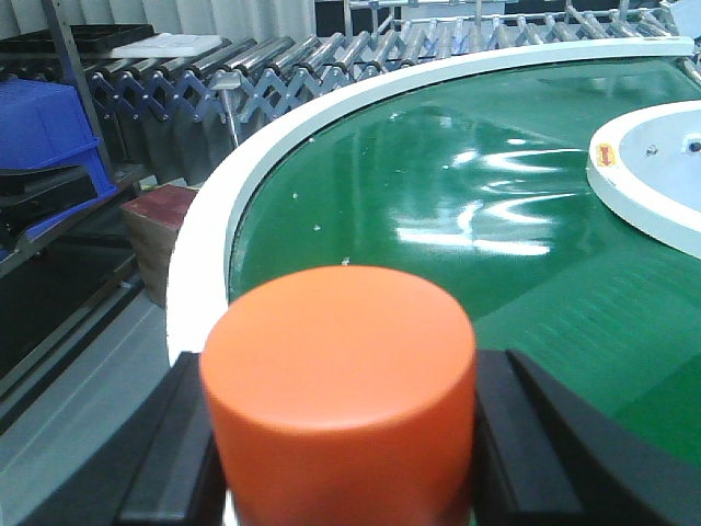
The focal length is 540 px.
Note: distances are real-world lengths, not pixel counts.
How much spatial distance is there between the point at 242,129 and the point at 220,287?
52.78 inches

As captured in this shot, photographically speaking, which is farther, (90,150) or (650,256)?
(90,150)

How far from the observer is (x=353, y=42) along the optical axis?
195.2 centimetres

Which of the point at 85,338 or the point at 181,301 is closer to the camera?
the point at 181,301

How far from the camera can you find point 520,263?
2.038 feet

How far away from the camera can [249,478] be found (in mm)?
84

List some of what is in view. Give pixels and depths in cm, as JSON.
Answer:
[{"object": "orange capacitor", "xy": [338, 382], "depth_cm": 8.2}, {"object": "green conveyor", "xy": [471, 220], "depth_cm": 71.8}]

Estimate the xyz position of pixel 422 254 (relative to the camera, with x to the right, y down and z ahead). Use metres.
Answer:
(0.088, 0.012, 0.653)

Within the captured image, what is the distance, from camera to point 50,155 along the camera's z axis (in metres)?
1.46

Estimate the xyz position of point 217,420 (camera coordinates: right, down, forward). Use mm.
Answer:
(-20, 27, 84)

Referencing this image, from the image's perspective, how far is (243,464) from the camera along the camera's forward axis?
3.27 inches

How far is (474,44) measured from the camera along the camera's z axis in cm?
181.6

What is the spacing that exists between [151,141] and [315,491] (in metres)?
2.77

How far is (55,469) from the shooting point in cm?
134.5

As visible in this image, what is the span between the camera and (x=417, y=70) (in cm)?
125.8

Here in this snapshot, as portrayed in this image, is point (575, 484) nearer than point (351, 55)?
Yes

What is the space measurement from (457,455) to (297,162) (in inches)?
34.01

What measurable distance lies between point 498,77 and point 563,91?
0.588 ft
